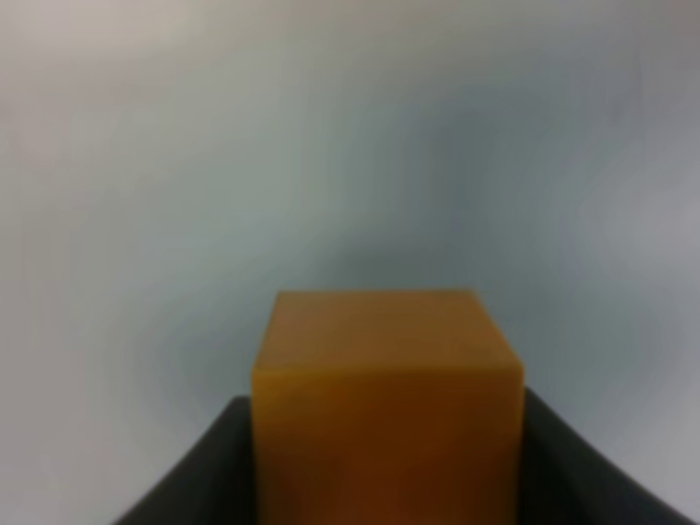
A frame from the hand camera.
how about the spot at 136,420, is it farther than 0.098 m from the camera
yes

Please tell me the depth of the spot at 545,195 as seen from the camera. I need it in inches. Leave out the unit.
7.2

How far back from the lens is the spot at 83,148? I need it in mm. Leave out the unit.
161

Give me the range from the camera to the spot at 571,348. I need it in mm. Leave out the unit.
202

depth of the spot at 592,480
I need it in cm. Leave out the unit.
8.5

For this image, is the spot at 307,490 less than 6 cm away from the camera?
no

